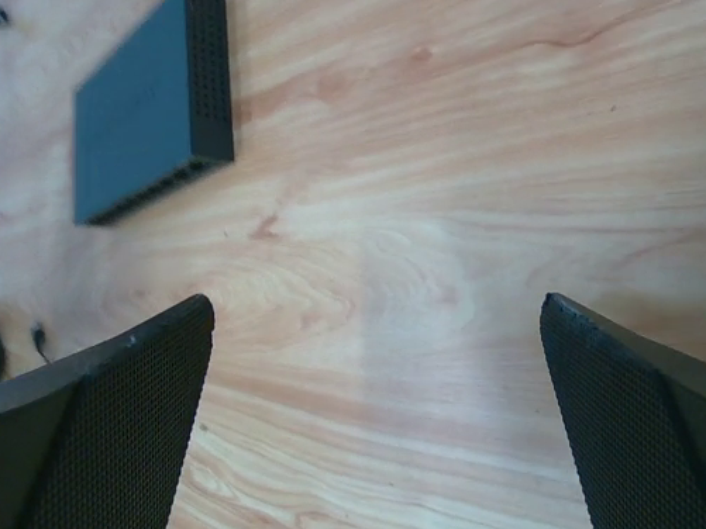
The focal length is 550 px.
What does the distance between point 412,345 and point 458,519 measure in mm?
59

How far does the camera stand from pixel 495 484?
6.73 inches

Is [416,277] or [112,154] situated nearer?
[416,277]

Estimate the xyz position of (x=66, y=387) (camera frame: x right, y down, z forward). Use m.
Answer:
(-0.047, 0.020, 0.092)

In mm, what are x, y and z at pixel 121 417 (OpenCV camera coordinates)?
(-42, 28, 102)

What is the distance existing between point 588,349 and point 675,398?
3.4cm

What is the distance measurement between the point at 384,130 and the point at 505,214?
0.213ft

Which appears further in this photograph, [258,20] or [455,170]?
[258,20]

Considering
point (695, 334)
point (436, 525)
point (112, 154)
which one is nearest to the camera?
point (695, 334)

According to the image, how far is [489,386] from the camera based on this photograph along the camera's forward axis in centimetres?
17.4

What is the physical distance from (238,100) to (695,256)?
228mm

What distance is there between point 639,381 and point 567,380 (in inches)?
1.51

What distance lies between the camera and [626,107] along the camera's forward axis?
14.6 cm

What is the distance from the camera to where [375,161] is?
8.42 inches

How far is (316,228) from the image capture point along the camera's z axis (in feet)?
0.778

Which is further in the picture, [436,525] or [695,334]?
[436,525]

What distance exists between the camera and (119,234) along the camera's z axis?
15.12 inches

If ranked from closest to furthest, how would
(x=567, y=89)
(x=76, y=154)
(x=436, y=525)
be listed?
(x=567, y=89) < (x=436, y=525) < (x=76, y=154)

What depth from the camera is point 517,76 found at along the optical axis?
6.73 inches

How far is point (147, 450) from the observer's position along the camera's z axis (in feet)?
0.372

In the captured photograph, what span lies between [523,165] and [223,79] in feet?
0.603

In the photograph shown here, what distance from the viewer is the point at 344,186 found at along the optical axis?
22.6 cm

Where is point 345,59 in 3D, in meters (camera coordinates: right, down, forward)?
(-0.003, -0.087, 0.229)
